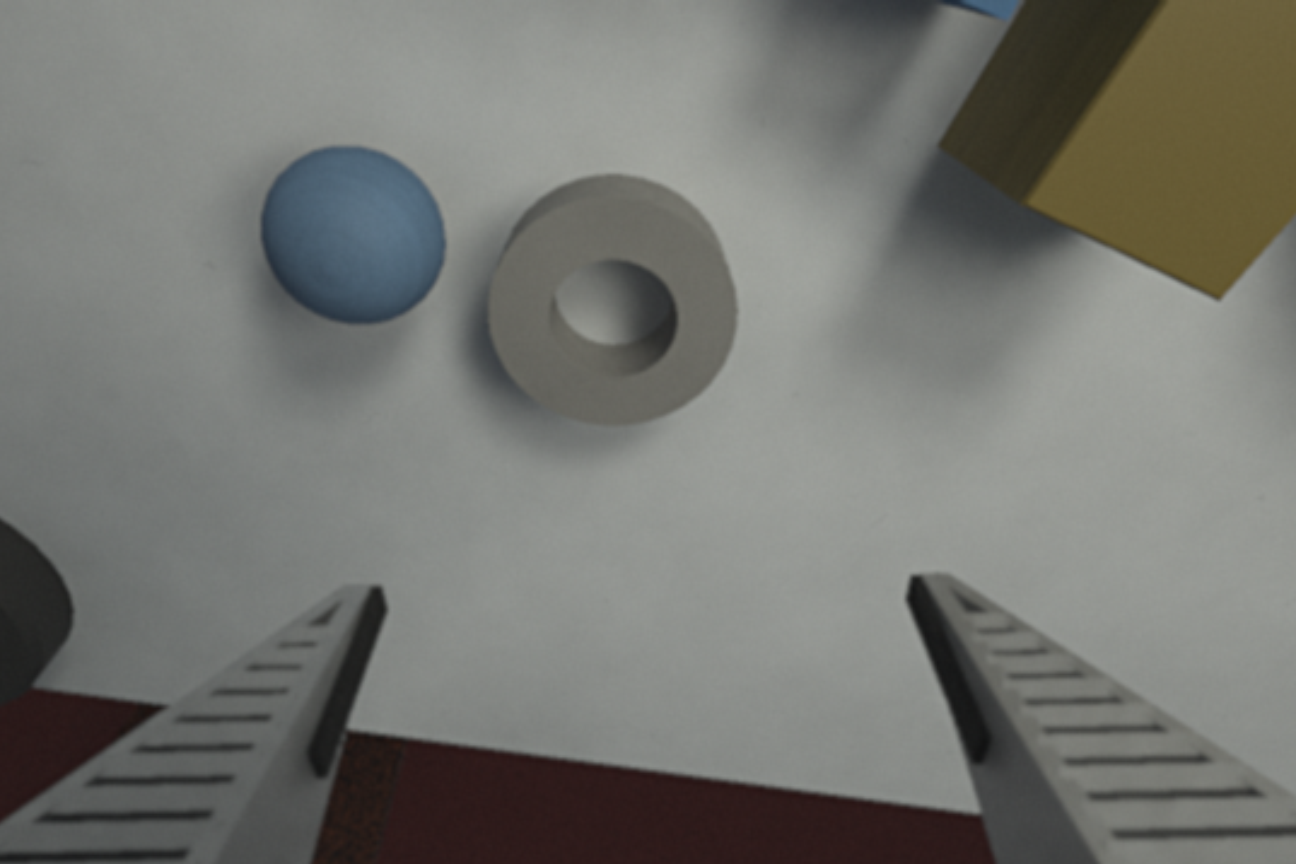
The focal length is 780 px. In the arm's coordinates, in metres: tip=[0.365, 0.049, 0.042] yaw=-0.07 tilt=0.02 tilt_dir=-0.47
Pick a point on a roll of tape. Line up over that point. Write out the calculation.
Roll of tape: at (592, 365)
Going straight down, the gripper lands at: (633, 259)
Gap right in the image ≈ -0.012 m
Gap up in the image ≈ -0.024 m
Image right, in the arm's axes = (cos(yaw), sin(yaw)) = (cos(-0.07), sin(-0.07)) = (0.998, -0.070)
Image up, in the arm's axes = (-sin(yaw), cos(yaw)) = (0.070, 0.998)
Move = gap right × image right + gap up × image up = -0.012 × (0.998, -0.070) + (-0.024) × (0.070, 0.998) = (-0.014, -0.023) m
New position = tip + move = (0.365, 0.049) + (-0.014, -0.023) = (0.351, 0.026) m
Distance to move = √((-0.014)² + (-0.023)²) = 0.027 m
Lined up before moving (within 0.02 m)? 0.027 ≥ 0.02, so no
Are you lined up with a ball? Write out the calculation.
Ball: at (353, 235)
Going straight down, the gripper lands at: (633, 259)
Gap right in the image ≈ -0.059 m
Gap up in the image ≈ 0.020 m
Image right, in the arm's axes = (cos(yaw), sin(yaw)) = (cos(-0.07), sin(-0.07)) = (0.998, -0.070)
Image up, in the arm's axes = (-sin(yaw), cos(yaw)) = (0.070, 0.998)
Move = gap right × image right + gap up × image up = -0.059 × (0.998, -0.070) + 0.020 × (0.070, 0.998) = (-0.057, 0.024) m
New position = tip + move = (0.365, 0.049) + (-0.057, 0.024) = (0.308, 0.073) m
Distance to move = √((-0.057)² + 0.024²) = 0.062 m
Lined up (within 0.02 m)? 0.062 ≥ 0.02, so no
